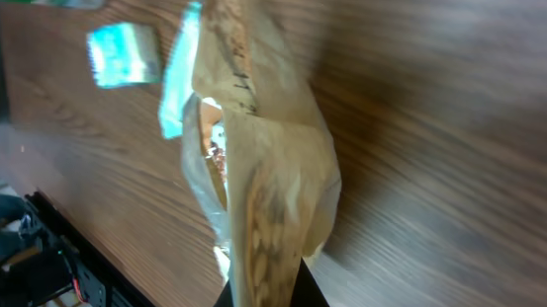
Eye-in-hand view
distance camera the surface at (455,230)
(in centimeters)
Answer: approximately 19.1 cm
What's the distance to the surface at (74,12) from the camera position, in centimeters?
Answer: approximately 35.9 cm
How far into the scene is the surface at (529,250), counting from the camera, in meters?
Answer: approximately 0.172 m
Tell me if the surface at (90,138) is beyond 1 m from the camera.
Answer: no
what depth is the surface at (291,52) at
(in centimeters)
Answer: approximately 22.1 cm
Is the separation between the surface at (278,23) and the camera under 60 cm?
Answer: yes
